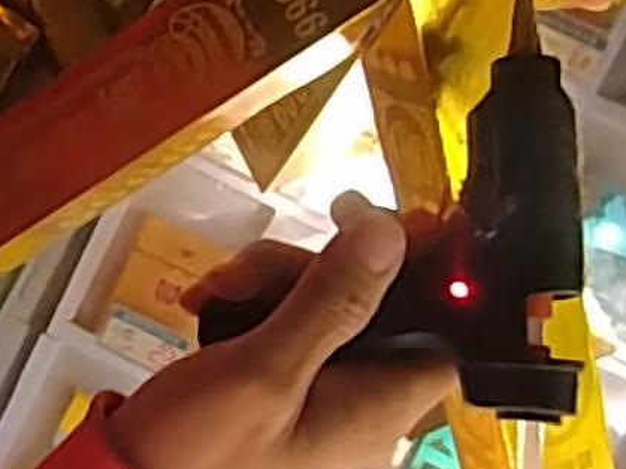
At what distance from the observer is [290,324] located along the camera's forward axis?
0.28 m

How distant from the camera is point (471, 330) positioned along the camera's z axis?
288 millimetres

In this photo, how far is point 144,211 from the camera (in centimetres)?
64.2

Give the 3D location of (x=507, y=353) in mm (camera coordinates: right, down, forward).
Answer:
(50, 31, 285)

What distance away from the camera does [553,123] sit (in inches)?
11.46

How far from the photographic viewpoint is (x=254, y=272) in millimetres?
312

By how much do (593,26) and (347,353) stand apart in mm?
395

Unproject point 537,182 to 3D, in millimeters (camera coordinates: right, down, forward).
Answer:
(60, -15, 289)

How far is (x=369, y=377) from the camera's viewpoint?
0.966 ft

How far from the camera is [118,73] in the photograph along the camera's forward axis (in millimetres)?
338

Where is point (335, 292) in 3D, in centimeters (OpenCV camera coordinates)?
(0.5, 1.5, 28.1)

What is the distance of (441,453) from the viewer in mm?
651

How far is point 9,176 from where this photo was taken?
35.2cm
